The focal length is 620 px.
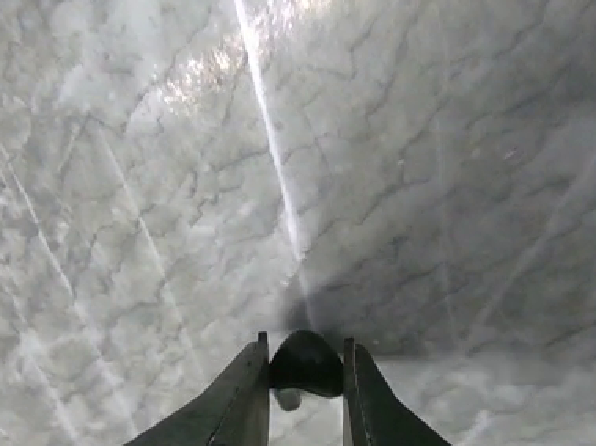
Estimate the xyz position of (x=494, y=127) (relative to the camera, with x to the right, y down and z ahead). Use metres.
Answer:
(0.036, -0.017, 0.115)

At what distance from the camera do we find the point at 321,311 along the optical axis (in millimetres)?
149

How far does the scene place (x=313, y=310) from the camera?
0.492ft

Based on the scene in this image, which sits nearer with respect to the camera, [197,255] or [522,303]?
[522,303]

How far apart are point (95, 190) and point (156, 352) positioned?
51 millimetres

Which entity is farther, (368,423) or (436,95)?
(436,95)

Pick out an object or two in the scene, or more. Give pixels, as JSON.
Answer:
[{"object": "black earbud", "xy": [309, 366]}]

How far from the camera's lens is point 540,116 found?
111mm

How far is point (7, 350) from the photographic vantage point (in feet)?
0.668

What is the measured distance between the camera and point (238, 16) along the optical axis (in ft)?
0.404

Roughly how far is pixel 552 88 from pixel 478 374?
0.222ft

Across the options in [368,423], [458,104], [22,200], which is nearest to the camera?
[368,423]

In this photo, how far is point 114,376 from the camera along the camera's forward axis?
190mm

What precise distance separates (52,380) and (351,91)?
0.144 metres

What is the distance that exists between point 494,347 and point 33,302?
13.3 centimetres

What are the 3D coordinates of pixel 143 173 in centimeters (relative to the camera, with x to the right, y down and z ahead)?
(-3.6, -1.1, 14.9)

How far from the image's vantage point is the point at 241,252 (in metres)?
0.150

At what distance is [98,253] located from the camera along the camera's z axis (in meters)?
0.167
